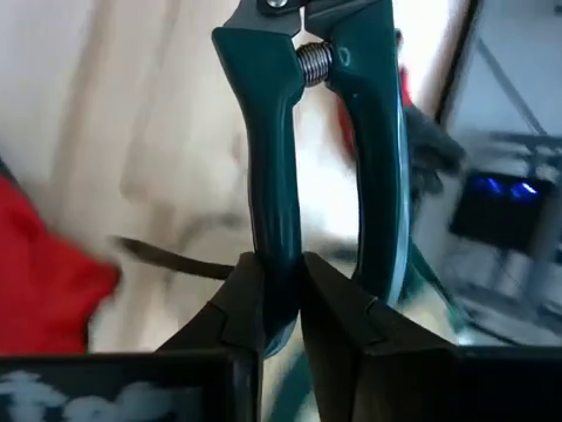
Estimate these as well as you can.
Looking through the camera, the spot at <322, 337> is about 8.2 cm away.
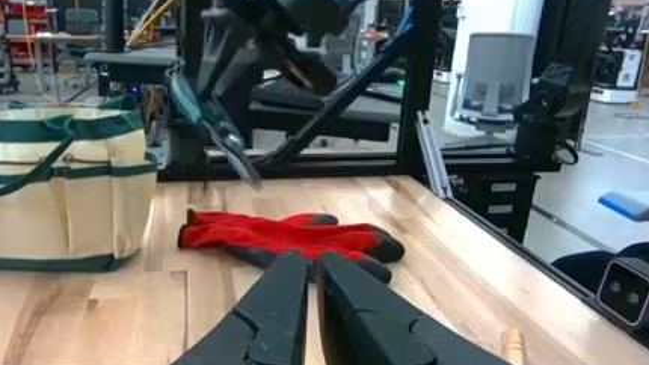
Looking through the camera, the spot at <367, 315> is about 7.5 cm away.
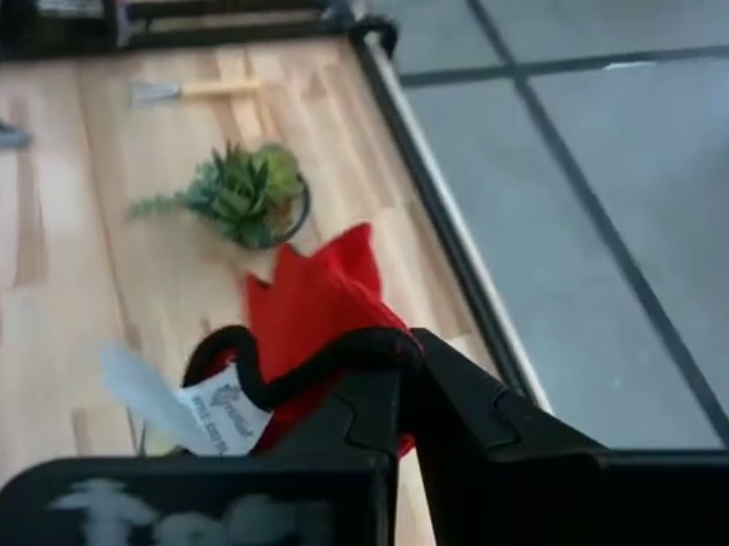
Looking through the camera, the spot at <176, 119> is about 58.7 cm away.
